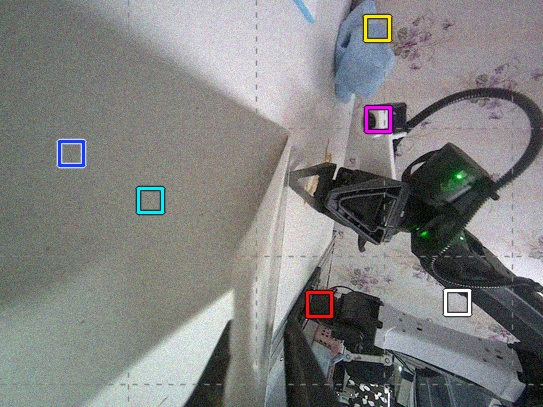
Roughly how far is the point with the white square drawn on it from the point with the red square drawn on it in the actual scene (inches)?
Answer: 19.6
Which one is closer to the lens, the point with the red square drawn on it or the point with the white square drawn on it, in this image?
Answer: point with the red square drawn on it
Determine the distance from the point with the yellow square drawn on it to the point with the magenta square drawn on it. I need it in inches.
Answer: 7.4
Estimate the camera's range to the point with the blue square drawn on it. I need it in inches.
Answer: 3.2
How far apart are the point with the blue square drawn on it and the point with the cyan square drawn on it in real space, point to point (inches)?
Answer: 1.6
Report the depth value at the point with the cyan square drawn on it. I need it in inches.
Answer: 4.6
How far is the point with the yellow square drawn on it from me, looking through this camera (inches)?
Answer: 13.5
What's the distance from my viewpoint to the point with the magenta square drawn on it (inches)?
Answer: 9.9
